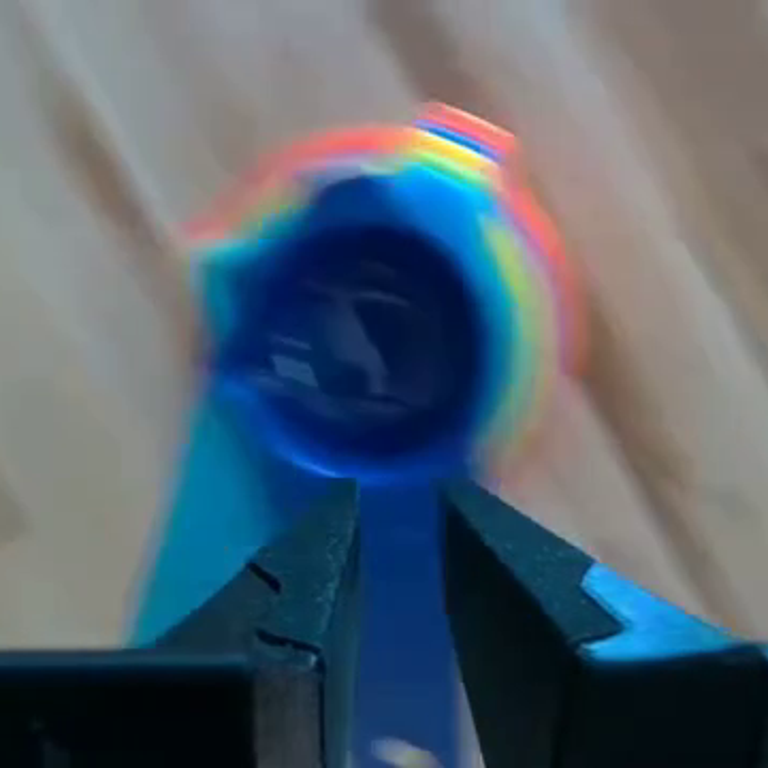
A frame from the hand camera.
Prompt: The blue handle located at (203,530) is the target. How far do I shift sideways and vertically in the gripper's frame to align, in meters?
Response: 0.040 meters left and 0.026 meters down

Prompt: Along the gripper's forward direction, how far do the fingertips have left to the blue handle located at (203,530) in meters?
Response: 0.034 meters

